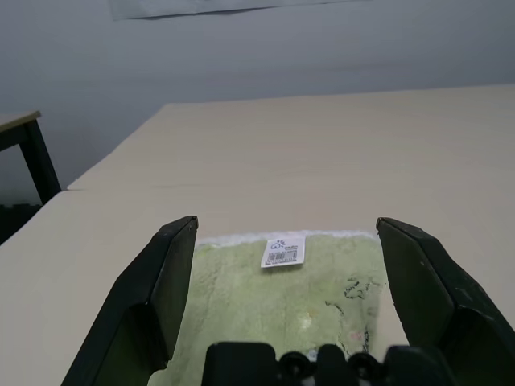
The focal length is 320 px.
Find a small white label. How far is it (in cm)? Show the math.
Location: (283, 252)
Endpoints: (263, 253), (304, 249)
Apparent size = √((304 - 263)² + (253 - 249)²) = 41 px
Physical size ≈ 2.5 cm
Depth = focal length · physical size / apparent size = 320 · 2.5 / 41 = 19.5 cm
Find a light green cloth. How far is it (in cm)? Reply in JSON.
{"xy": [290, 298], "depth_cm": 16.6}
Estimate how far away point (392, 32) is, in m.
0.923
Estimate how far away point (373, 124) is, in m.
0.621
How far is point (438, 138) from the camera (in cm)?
52.1
